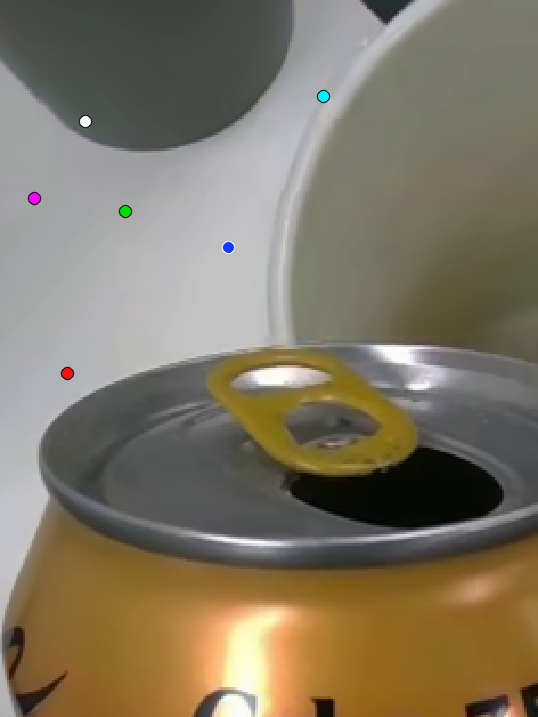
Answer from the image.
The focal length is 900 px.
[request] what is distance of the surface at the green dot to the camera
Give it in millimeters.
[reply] approximately 526 millimeters
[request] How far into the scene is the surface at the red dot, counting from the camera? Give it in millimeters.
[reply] approximately 503 millimeters
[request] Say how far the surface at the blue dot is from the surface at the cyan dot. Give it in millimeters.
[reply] approximately 101 millimeters
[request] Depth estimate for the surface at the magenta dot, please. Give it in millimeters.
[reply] approximately 542 millimeters
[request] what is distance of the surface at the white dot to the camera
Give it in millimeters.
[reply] approximately 516 millimeters
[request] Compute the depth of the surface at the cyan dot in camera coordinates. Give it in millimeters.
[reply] approximately 517 millimeters
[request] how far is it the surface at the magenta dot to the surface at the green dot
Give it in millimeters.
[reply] approximately 57 millimeters
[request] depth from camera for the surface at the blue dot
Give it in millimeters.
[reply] approximately 504 millimeters
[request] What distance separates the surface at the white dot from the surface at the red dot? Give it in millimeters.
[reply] approximately 137 millimeters
